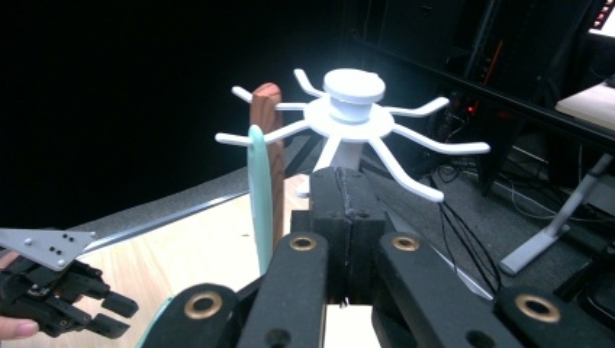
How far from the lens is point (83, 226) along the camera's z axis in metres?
1.324

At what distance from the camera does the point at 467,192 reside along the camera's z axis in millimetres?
1780

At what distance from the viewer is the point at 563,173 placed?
1.777m

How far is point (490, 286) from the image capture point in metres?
1.284

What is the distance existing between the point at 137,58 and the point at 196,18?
0.262 m

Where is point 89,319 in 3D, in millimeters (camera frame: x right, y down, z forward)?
(-244, 164, 350)

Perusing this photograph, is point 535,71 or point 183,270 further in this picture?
point 535,71

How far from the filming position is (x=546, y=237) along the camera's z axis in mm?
1474

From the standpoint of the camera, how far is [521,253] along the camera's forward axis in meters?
1.388

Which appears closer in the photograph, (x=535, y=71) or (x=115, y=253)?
(x=115, y=253)

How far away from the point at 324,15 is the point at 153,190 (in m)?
1.141

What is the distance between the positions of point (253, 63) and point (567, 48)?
4.127 ft

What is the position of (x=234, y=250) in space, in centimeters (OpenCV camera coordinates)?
(-13.7, 14.5, 59.5)

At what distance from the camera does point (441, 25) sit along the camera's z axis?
1216 millimetres

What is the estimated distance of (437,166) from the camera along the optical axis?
191.6cm

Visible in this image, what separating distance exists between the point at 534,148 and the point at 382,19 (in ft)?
4.280

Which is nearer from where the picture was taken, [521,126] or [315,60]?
[521,126]
